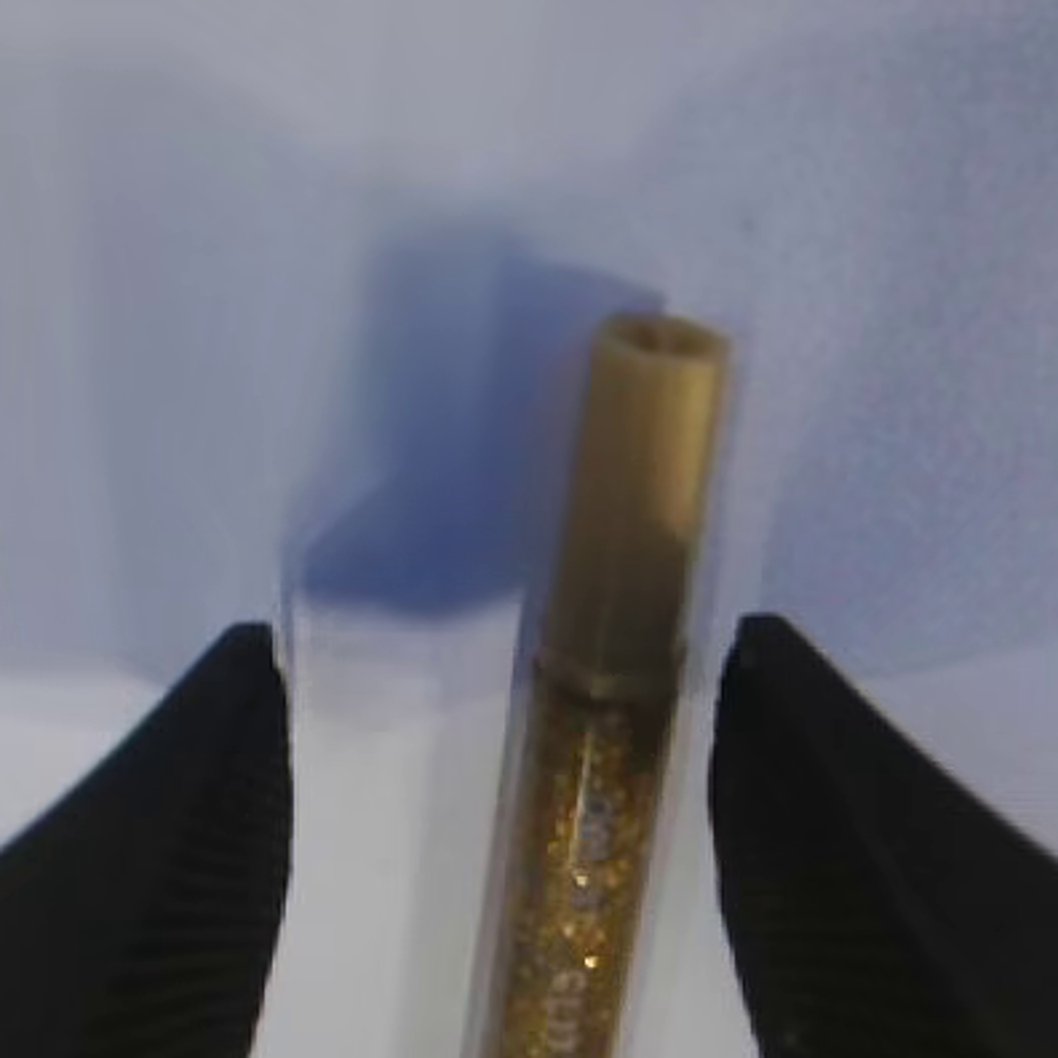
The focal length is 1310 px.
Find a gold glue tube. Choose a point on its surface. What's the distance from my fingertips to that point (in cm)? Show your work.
Where the fingertips would meet: pixel (498, 656), depth ≈ 12.1 cm
Gold glue tube: pixel (607, 658), depth ≈ 11.7 cm
Forward = object depth - fingertip depth = 11.7 - 12.1 = -0.4 cm
Right of the fingertips ≈ 1.0 cm
Down from the fingertips ≈ -0.1 cm
Straight-line distance = √(forward² + right² + down²) = √((-0.4)² + 1.0² + (-0.1)²) = 1.1 cm
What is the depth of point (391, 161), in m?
0.112
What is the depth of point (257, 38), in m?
0.107
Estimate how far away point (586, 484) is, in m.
0.116
